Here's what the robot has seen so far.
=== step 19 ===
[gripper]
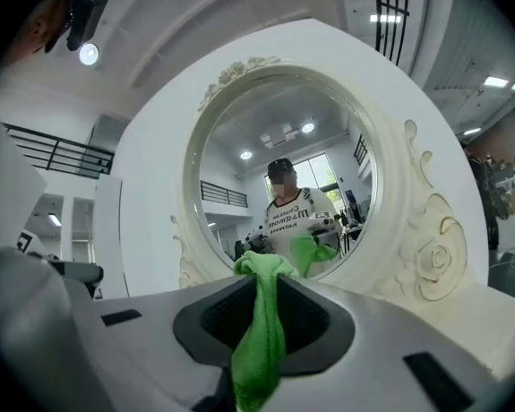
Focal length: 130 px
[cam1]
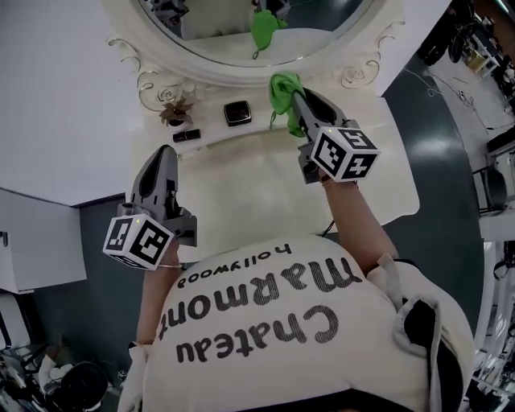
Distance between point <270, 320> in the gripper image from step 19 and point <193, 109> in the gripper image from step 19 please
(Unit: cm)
67.4
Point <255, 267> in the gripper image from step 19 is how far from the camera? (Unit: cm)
11.0
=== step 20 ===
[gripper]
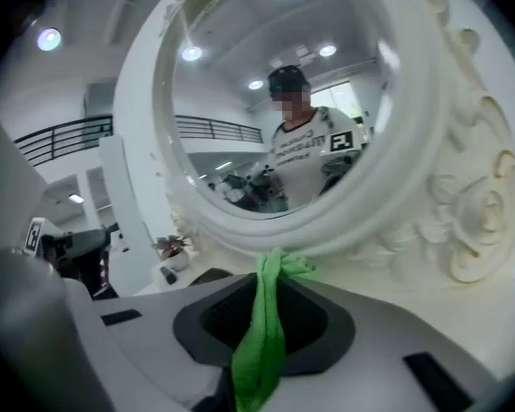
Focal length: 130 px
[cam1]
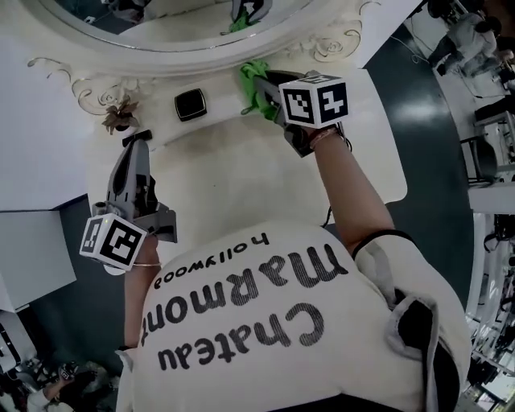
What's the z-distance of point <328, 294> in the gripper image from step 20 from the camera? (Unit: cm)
6.7
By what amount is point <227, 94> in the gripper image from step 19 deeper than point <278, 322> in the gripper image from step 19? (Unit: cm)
28.1
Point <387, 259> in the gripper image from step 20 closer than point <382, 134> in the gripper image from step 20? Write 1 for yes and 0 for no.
0
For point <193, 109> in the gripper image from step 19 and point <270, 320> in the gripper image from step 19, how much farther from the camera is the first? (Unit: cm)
37.1
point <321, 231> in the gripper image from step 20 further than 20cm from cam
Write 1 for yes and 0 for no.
0
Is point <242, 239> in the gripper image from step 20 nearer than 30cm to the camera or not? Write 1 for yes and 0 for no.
1
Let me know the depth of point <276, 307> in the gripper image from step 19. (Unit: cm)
9.7
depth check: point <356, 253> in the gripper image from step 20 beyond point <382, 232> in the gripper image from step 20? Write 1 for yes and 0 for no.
1
